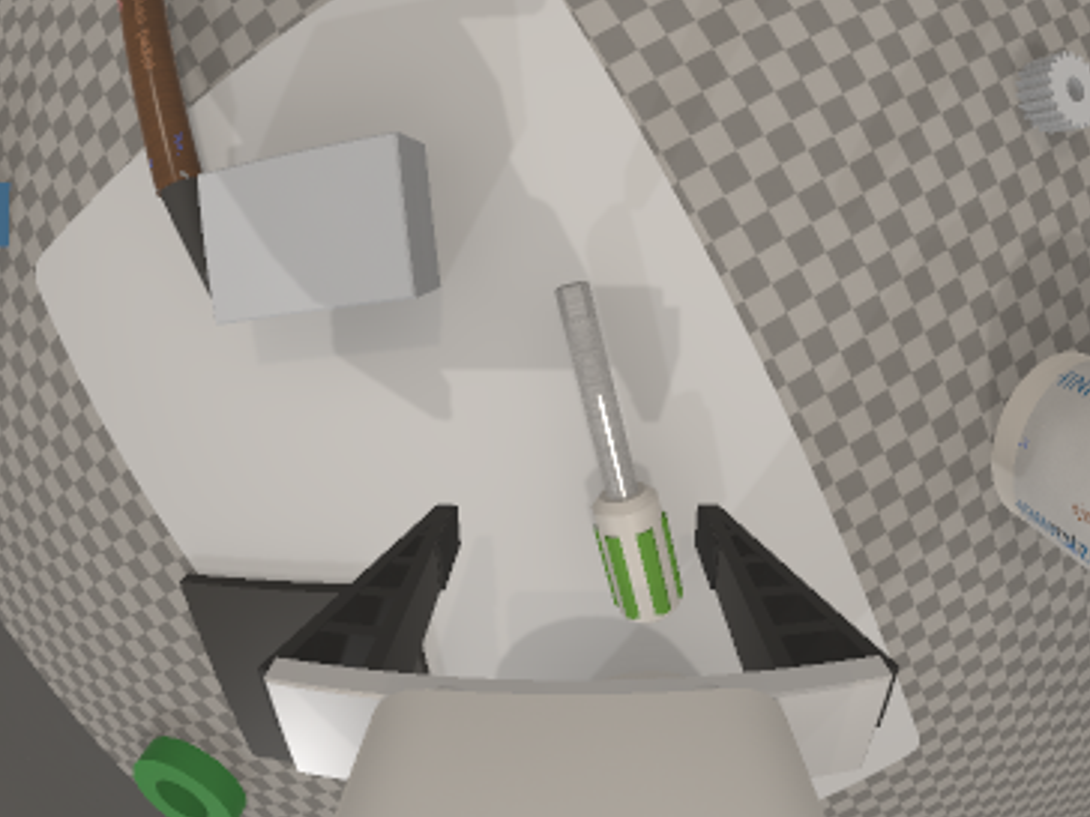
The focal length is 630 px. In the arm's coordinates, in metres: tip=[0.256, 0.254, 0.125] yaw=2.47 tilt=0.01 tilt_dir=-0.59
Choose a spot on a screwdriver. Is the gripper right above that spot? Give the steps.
Screwdriver: pixel (624, 501)
Where the gripper would land: (579, 452)
Gap right in the image ≈ 0.013 m
Gap up in the image ≈ -0.009 m
Image right, in the arm's axes = (cos(yaw), sin(yaw)) = (cos(2.47), sin(2.47)) = (-0.783, 0.622)
Image up, in the arm's axes = (-sin(yaw), cos(yaw)) = (-0.622, -0.783)
Move = gap right * image right + gap up * image up = 0.013 * (-0.783, 0.622) + (-0.009) * (-0.622, -0.783) = (-0.005, 0.015) m
Goal = tip + move = (0.256, 0.254) + (-0.005, 0.015) = (0.251, 0.269) m
Distance to move = sqrt((-0.005)^2 + 0.015^2) = 0.016 m
Lined up (within 0.02 m)? 0.016 < 0.02, so yes
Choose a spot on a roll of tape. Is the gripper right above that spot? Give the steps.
Roll of tape: pixel (199, 779)
Where the gripper would land: (579, 452)
Gap right in the image ≈ -0.186 m
Gap up in the image ≈ -0.176 m
Image right, in the arm's axes = (cos(yaw), sin(yaw)) = (cos(2.47), sin(2.47)) = (-0.783, 0.622)
Image up, in the arm's axes = (-sin(yaw), cos(yaw)) = (-0.622, -0.783)
Move = gap right * image right + gap up * image up = -0.186 * (-0.783, 0.622) + (-0.176) * (-0.622, -0.783) = (0.255, 0.022) m
Goal = tip + move = (0.256, 0.254) + (0.255, 0.022) = (0.511, 0.276) m
Distance to move = sqrt(0.255^2 + 0.022^2) = 0.256 m
Lined up (within 0.02 m)? 0.256 >= 0.02, so no
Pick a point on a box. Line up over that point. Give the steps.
Box: pixel (318, 228)
Where the gripper would land: (579, 452)
Gap right in the image ≈ -0.068 m
Gap up in the image ≈ 0.071 m
Image right, in the arm's axes = (cos(yaw), sin(yaw)) = (cos(2.47), sin(2.47)) = (-0.783, 0.622)
Image up, in the arm's axes = (-sin(yaw), cos(yaw)) = (-0.622, -0.783)
Move = gap right * image right + gap up * image up = -0.068 * (-0.783, 0.622) + 0.071 * (-0.622, -0.783) = (0.009, -0.098) m
Goal = tip + move = (0.256, 0.254) + (0.009, -0.098) = (0.265, 0.156) m
Distance to move = sqrt(0.009^2 + (-0.098)^2) = 0.098 m
Lined up already (within 0.02 m)? 0.098 >= 0.02, so no
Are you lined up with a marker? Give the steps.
Marker: pixel (157, 88)
Where the gripper would land: (579, 452)
Gap right in the image ≈ -0.136 m
Gap up in the image ≈ 0.122 m
Image right, in the arm's axes = (cos(yaw), sin(yaw)) = (cos(2.47), sin(2.47)) = (-0.783, 0.622)
Image up, in the arm's axes = (-sin(yaw), cos(yaw)) = (-0.622, -0.783)
Move = gap right * image right + gap up * image up = -0.136 * (-0.783, 0.622) + 0.122 * (-0.622, -0.783) = (0.031, -0.180) m
Goal = tip + move = (0.256, 0.254) + (0.031, -0.180) = (0.287, 0.074) m
Distance to move = sqrt(0.031^2 + (-0.180)^2) = 0.183 m
Lined up (within 0.02 m)? 0.183 >= 0.02, so no
